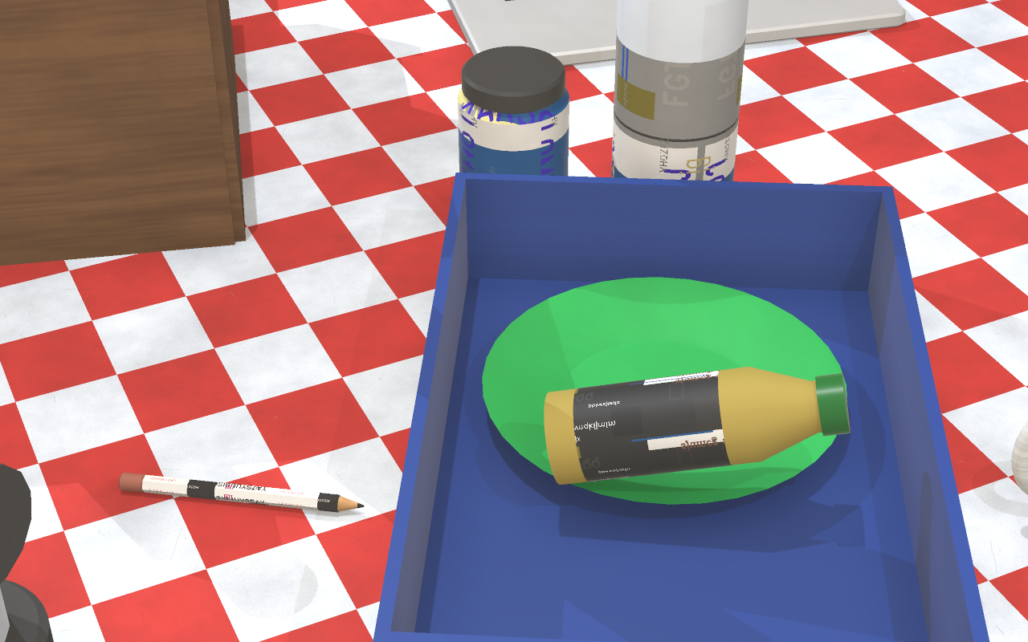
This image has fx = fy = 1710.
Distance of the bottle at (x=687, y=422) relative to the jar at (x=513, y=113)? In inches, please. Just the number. 11.4
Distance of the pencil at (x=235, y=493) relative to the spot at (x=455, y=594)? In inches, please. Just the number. 5.4
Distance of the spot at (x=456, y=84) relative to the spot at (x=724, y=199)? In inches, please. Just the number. 12.6
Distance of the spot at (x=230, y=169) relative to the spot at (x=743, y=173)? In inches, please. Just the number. 13.7
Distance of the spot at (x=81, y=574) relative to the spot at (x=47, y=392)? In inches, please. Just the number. 6.1
